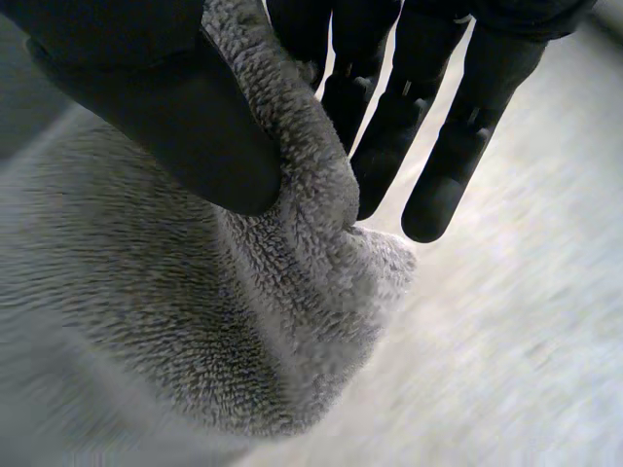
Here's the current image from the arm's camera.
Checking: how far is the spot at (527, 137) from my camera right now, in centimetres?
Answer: Somewhere near 82.6 cm.
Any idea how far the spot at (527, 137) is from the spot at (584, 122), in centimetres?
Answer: roughly 18.1 cm
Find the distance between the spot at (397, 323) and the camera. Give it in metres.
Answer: Its depth is about 0.593 m.
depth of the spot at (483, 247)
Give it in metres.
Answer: Close to 0.684 m.
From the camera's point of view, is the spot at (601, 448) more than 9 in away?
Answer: yes
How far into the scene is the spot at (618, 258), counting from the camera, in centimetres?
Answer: The camera is 72.8 cm from the spot at (618, 258).
